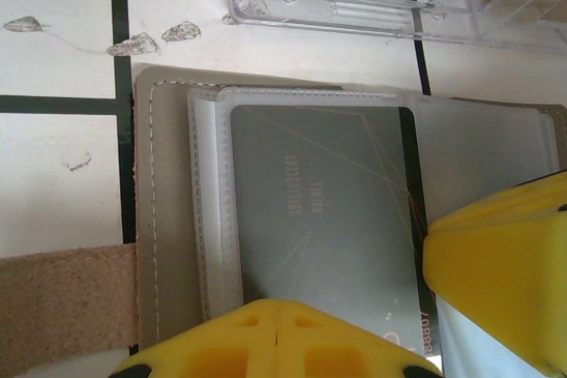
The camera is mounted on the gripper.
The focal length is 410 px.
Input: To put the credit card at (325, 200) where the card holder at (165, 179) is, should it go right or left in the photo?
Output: Left.
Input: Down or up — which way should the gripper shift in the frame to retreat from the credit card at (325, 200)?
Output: Down.
